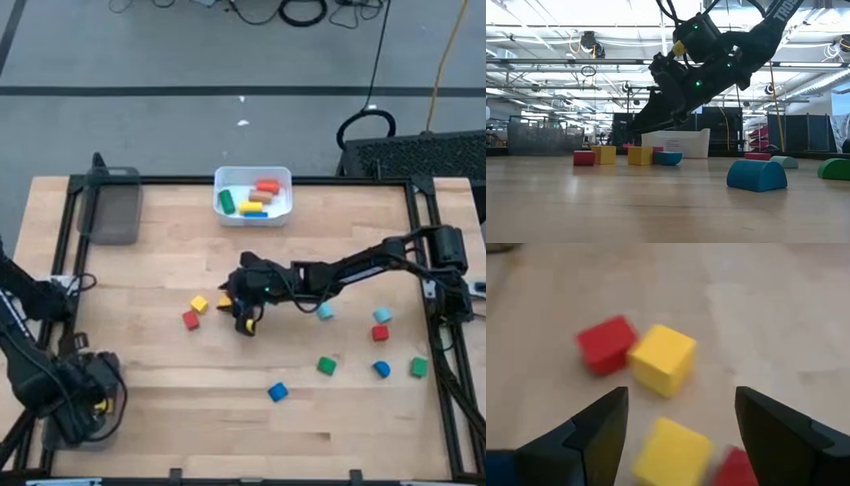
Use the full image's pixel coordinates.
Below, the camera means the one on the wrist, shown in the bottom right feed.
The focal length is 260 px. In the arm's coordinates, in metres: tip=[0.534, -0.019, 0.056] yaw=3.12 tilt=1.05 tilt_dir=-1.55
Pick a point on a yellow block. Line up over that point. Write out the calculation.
Yellow block: at (671, 457)
Going straight down, the gripper lands at: (681, 423)
Offset right in the image: about -0.006 m
Offset up in the image: about -0.016 m
Image right, in the arm's axes = (cos(yaw), sin(yaw)) = (cos(3.12), sin(3.12)) = (-1.000, 0.022)
Image up, in the arm's axes = (-sin(yaw), cos(yaw)) = (-0.022, -1.000)
Move = offset right * image right + offset up * image up = -0.006 * (-1.000, 0.022) + (-0.016) * (-0.022, -1.000) = (0.006, 0.016) m
Target = tip + move = (0.534, -0.019) + (0.006, 0.016) = (0.540, -0.003) m
Length of the move = sqrt(0.006^2 + 0.016^2) = 0.017 m
Lined up already (within 0.02 m)? 0.017 < 0.02, so yes
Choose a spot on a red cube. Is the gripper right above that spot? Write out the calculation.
Red cube: at (606, 344)
Going straight down, the gripper lands at: (681, 423)
Offset right in the image: about -0.046 m
Offset up in the image: about 0.058 m
Image right, in the arm's axes = (cos(yaw), sin(yaw)) = (cos(3.12), sin(3.12)) = (-1.000, 0.022)
Image up, in the arm's axes = (-sin(yaw), cos(yaw)) = (-0.022, -1.000)
Move = offset right * image right + offset up * image up = -0.046 * (-1.000, 0.022) + 0.058 * (-0.022, -1.000) = (0.045, -0.059) m
Target = tip + move = (0.534, -0.019) + (0.045, -0.059) = (0.579, -0.078) m
Length of the move = sqrt(0.045^2 + (-0.059)^2) = 0.074 m
Lined up (within 0.02 m)? 0.074 >= 0.02, so no
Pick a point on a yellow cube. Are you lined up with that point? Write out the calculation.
Yellow cube: at (662, 359)
Going straight down, the gripper lands at: (681, 423)
Offset right in the image: about -0.009 m
Offset up in the image: about 0.039 m
Image right, in the arm's axes = (cos(yaw), sin(yaw)) = (cos(3.12), sin(3.12)) = (-1.000, 0.022)
Image up, in the arm's axes = (-sin(yaw), cos(yaw)) = (-0.022, -1.000)
Move = offset right * image right + offset up * image up = -0.009 * (-1.000, 0.022) + 0.039 * (-0.022, -1.000) = (0.008, -0.039) m
Target = tip + move = (0.534, -0.019) + (0.008, -0.039) = (0.542, -0.058) m
Length of the move = sqrt(0.008^2 + (-0.039)^2) = 0.040 m
Lined up (within 0.02 m)? 0.040 >= 0.02, so no
